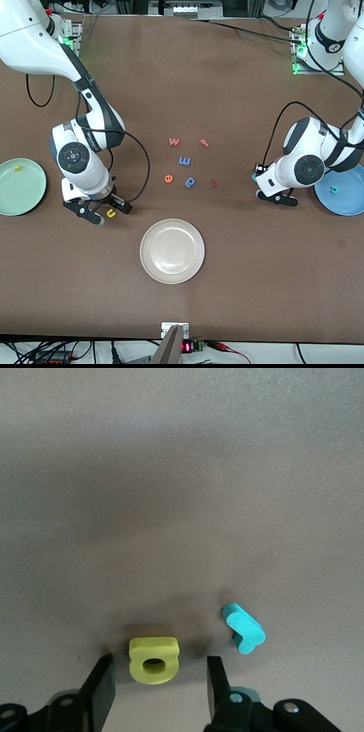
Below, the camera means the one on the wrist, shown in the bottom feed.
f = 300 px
> To point the jaws dead-on at the yellow-green a-shaped letter at <154, 660>, how much should they move horizontally and vertically in the tool frame? Answer in millimeters.
left 3 / up 11
